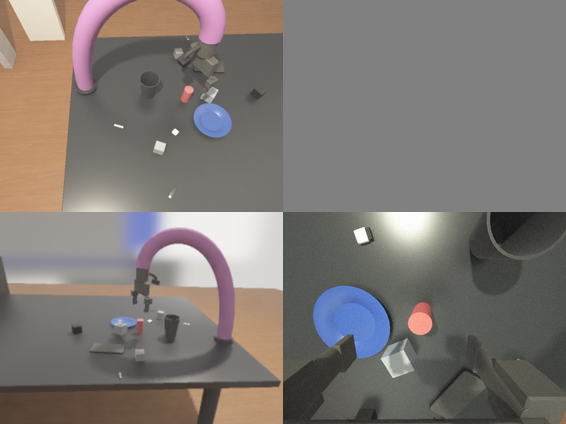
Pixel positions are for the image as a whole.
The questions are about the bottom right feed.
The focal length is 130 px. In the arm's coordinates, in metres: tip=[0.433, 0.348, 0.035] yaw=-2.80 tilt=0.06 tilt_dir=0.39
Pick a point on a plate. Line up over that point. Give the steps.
Plate: at (351, 318)
Spot straight below the gripper: (417, 323)
Offset right in the image ≈ -0.137 m
Offset up in the image ≈ -0.019 m (as if seen from straight overhead; perspective puts the point's pixel above the landing spot)
Image right, in the arm's axes = (cos(yaw), sin(yaw)) = (cos(-2.80), sin(-2.80)) = (-0.942, -0.335)
Image up, in the arm's axes = (-sin(yaw), cos(yaw)) = (0.335, -0.942)
Move = offset right × image right + offset up × image up = -0.137 × (-0.942, -0.335) + (-0.019) × (0.335, -0.942) = (0.123, 0.064) m
Target = tip + move = (0.433, 0.348) + (0.123, 0.064) = (0.556, 0.412) m
Distance to move = √(0.123² + 0.064²) = 0.139 m
Lined up to begin with (within 0.02 m)? 0.139 ≥ 0.02, so no
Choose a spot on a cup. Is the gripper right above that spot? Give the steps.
Cup: at (516, 234)
Spot straight below the gripper: (417, 323)
Offset right in the image ≈ 0.135 m
Offset up in the image ≈ 0.122 m
Image right, in the arm's axes = (cos(yaw), sin(yaw)) = (cos(-2.80), sin(-2.80)) = (-0.942, -0.335)
Image up, in the arm's axes = (-sin(yaw), cos(yaw)) = (0.335, -0.942)
Move = offset right × image right + offset up × image up = 0.135 × (-0.942, -0.335) + 0.122 × (0.335, -0.942) = (-0.086, -0.160) m
Target = tip + move = (0.433, 0.348) + (-0.086, -0.160) = (0.347, 0.188) m
Distance to move = √((-0.086)² + (-0.160)²) = 0.182 m
Lined up (within 0.02 m)? 0.182 ≥ 0.02, so no
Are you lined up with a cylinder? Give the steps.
Cylinder: at (421, 319)
Spot straight below the gripper: (417, 323)
Offset right in the image ≈ 0.006 m
Offset up in the image ≈ 0.007 m
Image right, in the arm's axes = (cos(yaw), sin(yaw)) = (cos(-2.80), sin(-2.80)) = (-0.942, -0.335)
Image up, in the arm's axes = (-sin(yaw), cos(yaw)) = (0.335, -0.942)
Move = offset right × image right + offset up × image up = 0.006 × (-0.942, -0.335) + 0.007 × (0.335, -0.942) = (-0.003, -0.009) m
Target = tip + move = (0.433, 0.348) + (-0.003, -0.009) = (0.430, 0.339) m
Distance to move = √((-0.003)² + (-0.009)²) = 0.009 m
Lined up (within 0.02 m)? 0.009 < 0.02, so yes
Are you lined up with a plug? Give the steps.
Plug: at (363, 235)
Spot straight below the gripper: (417, 323)
Offset right in the image ≈ -0.092 m
Offset up in the image ≈ 0.127 m
Image right, in the arm's axes = (cos(yaw), sin(yaw)) = (cos(-2.80), sin(-2.80)) = (-0.942, -0.335)
Image up, in the arm's axes = (-sin(yaw), cos(yaw)) = (0.335, -0.942)
Move = offset right × image right + offset up × image up = -0.092 × (-0.942, -0.335) + 0.127 × (0.335, -0.942) = (0.129, -0.089) m
Target = tip + move = (0.433, 0.348) + (0.129, -0.089) = (0.562, 0.259) m
Distance to move = √(0.129² + (-0.089)²) = 0.157 m
Lined up (within 0.02 m)? 0.157 ≥ 0.02, so no
